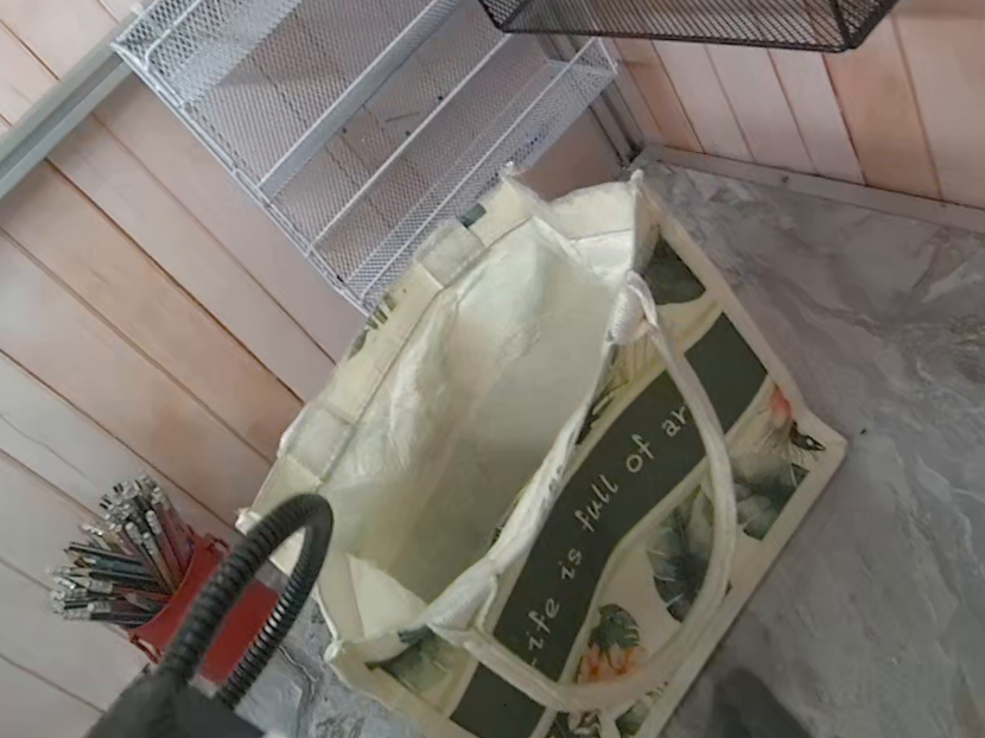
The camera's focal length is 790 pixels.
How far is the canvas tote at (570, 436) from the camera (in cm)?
40.4
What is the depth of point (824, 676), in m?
0.452
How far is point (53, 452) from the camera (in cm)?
73.5
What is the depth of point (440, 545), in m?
0.536
